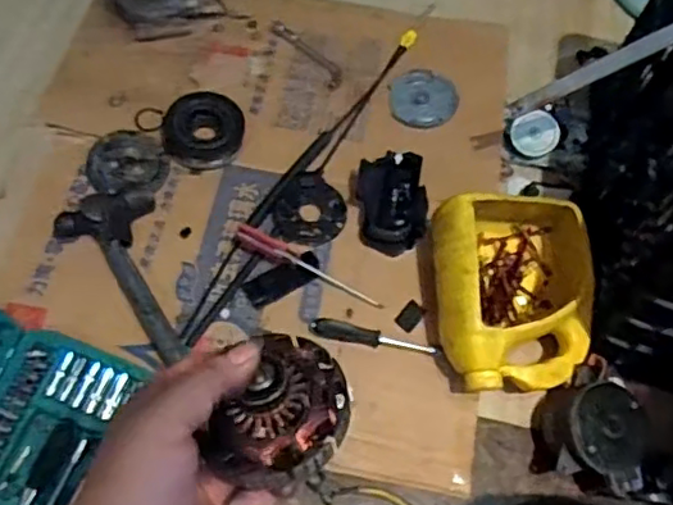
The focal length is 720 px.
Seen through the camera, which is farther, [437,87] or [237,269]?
[437,87]

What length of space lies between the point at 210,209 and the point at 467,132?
0.378 meters

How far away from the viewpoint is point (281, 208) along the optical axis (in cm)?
93.4

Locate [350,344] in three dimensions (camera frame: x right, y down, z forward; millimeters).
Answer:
(17, 109, 854)

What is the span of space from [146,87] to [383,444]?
0.604 m

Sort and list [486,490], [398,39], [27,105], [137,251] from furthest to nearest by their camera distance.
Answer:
[398,39], [27,105], [137,251], [486,490]

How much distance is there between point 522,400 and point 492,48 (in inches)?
21.08

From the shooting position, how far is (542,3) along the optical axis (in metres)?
1.201

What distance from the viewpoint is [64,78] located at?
101.7cm

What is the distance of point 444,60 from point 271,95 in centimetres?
26.4

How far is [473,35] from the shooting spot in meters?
1.108

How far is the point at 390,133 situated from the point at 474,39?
22.9cm

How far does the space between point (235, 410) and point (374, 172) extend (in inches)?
24.18

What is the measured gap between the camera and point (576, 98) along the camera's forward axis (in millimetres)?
1022

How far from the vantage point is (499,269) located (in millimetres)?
898

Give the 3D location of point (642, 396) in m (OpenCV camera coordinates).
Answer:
(0.376, 0.177, 0.887)

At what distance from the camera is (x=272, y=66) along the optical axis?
3.514 ft

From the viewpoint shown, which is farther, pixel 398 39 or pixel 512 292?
pixel 398 39

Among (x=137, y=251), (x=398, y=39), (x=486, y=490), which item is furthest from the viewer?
(x=398, y=39)

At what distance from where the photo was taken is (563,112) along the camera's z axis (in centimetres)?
101.6

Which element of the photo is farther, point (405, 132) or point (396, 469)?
point (405, 132)

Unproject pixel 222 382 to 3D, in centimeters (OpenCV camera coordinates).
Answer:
(-5.1, 5.8, 32.1)

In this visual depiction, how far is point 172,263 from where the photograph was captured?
896mm
